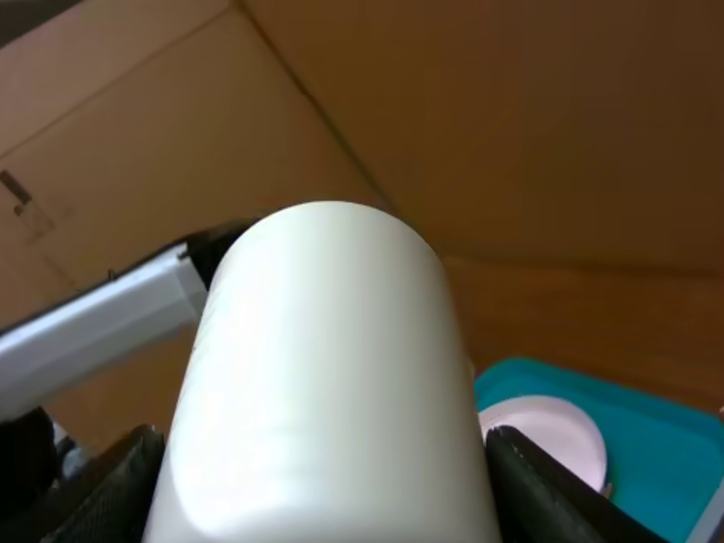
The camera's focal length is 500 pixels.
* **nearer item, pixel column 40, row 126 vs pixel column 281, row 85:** Pixel column 40, row 126.
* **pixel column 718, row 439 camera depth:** 18 inches.
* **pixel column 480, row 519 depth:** 3 inches.
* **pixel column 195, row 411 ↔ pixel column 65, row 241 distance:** 37 inches.
